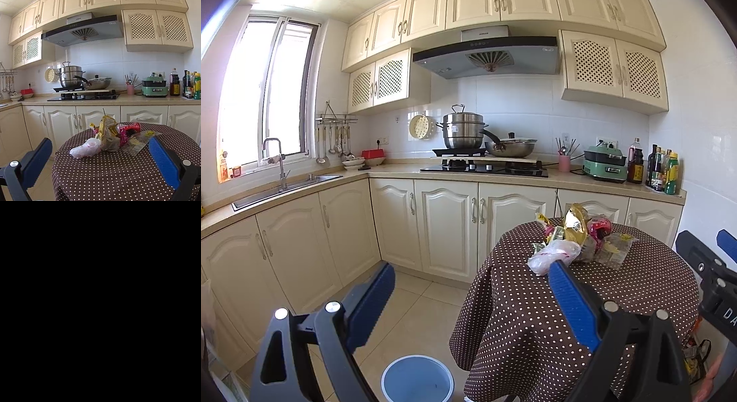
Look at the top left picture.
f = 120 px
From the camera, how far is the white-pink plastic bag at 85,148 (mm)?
356 millimeters
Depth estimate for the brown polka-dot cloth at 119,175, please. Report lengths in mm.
282 millimeters
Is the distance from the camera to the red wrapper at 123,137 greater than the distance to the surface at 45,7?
nope
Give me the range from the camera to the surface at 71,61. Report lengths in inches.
64.3 inches
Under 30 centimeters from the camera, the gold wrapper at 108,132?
nope
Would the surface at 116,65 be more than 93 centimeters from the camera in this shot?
yep
